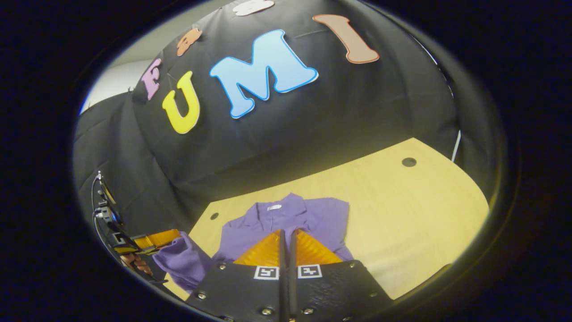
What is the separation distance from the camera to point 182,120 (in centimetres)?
49.8

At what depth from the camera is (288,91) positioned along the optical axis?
0.399 meters

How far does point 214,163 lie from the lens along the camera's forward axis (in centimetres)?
58.2

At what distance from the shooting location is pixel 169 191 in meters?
0.744

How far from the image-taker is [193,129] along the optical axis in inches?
20.27

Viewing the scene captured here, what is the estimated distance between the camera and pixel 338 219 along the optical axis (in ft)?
0.935

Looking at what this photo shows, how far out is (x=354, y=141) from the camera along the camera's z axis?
46.1 cm

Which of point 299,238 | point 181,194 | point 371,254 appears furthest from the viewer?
point 181,194

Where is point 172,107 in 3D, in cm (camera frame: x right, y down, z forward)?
(-54.6, -31.2, 47.0)

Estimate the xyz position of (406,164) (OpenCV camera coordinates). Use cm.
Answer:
(38.0, -0.1, 33.6)

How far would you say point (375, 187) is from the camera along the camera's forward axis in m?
0.337

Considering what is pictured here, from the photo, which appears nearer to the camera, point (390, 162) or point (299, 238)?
point (299, 238)

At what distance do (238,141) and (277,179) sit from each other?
225mm

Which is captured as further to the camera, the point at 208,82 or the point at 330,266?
the point at 208,82

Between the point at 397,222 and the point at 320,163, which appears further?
the point at 320,163

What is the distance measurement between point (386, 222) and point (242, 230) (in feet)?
1.275

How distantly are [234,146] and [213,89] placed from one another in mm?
271

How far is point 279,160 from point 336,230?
34.9cm

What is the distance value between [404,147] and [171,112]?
103.1 cm

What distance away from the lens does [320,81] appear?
1.215 ft

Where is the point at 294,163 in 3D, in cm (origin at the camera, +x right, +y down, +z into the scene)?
(3.0, -0.3, 53.0)

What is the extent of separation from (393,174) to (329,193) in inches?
8.37

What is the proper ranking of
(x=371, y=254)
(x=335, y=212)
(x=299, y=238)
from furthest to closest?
(x=335, y=212) → (x=371, y=254) → (x=299, y=238)
